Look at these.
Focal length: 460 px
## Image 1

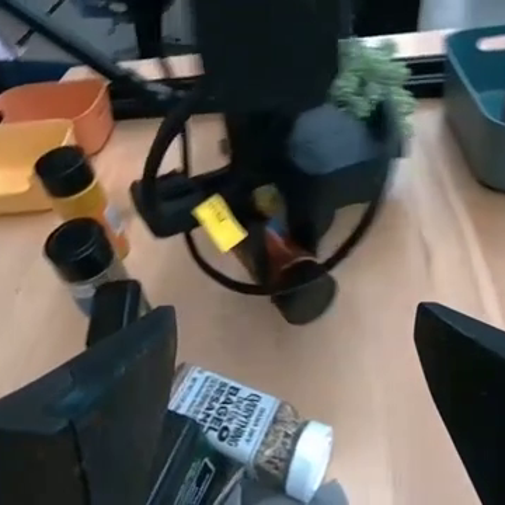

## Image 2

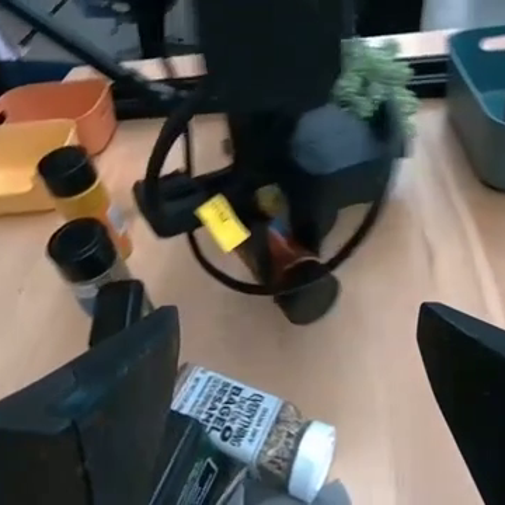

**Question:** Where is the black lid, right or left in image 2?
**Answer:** left

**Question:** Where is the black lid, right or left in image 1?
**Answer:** left

